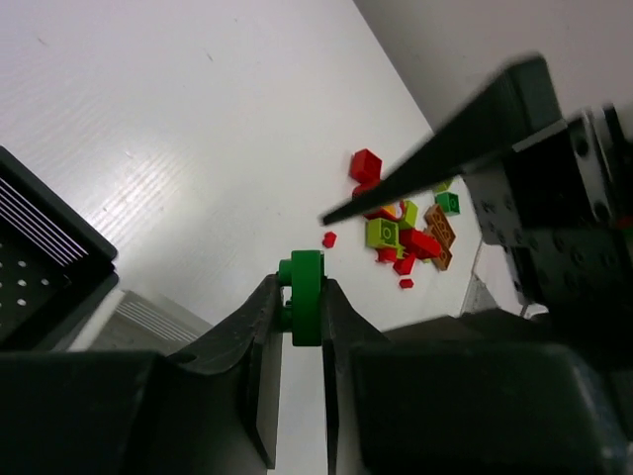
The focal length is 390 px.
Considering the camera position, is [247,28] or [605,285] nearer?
[605,285]

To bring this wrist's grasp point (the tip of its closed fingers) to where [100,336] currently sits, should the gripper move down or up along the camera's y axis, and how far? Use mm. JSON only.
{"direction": "down", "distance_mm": 50}

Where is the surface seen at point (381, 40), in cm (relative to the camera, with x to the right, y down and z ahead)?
(9.8, -31.8, 61.9)

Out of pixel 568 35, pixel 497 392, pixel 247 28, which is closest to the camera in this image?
pixel 497 392

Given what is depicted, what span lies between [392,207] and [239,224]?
7.71 inches

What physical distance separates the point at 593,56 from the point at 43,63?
0.623m

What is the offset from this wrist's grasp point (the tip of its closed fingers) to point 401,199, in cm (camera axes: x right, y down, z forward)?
(4.3, -3.6, 2.5)

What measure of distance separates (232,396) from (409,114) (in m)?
0.590

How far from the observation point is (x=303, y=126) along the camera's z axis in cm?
43.3

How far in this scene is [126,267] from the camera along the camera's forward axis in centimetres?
28.7

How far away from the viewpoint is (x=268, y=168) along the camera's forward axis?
39.1cm

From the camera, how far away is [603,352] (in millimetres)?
121

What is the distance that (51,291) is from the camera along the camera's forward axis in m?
0.254

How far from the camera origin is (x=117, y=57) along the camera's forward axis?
0.308 meters

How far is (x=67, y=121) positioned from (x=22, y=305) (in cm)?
13.1

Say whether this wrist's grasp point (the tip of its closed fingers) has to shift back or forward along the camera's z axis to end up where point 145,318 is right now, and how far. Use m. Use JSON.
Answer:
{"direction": "forward", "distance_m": 0.087}

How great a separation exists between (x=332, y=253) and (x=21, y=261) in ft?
0.908

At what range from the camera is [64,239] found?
195 mm

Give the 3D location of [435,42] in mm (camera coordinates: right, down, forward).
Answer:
(176, -299, 587)

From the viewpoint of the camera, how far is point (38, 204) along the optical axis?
0.176 meters

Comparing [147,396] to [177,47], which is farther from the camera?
[177,47]

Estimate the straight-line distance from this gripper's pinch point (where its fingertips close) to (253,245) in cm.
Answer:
22.3

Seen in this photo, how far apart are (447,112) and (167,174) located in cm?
51.1

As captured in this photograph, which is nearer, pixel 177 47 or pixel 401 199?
pixel 401 199

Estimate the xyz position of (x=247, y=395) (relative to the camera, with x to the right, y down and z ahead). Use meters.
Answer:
(-0.012, 0.027, 0.066)

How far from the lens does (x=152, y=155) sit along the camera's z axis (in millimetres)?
314

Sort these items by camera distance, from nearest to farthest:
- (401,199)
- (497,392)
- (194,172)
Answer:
(497,392) < (401,199) < (194,172)
